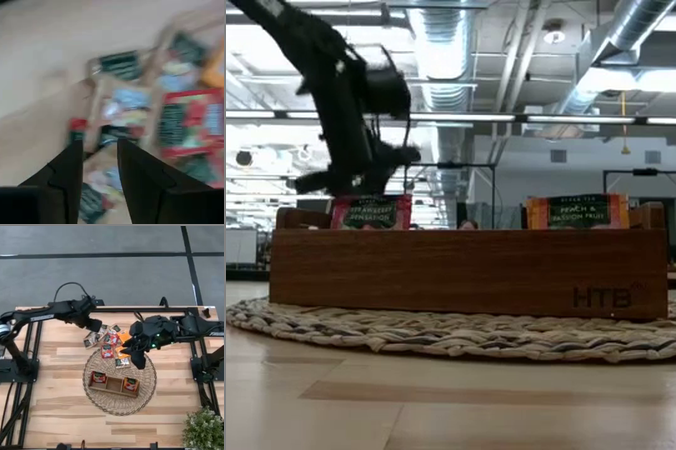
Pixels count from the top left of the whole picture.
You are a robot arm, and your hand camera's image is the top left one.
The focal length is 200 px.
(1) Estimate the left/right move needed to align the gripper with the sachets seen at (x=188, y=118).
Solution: right 98 mm
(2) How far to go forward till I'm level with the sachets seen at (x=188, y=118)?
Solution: around 97 mm
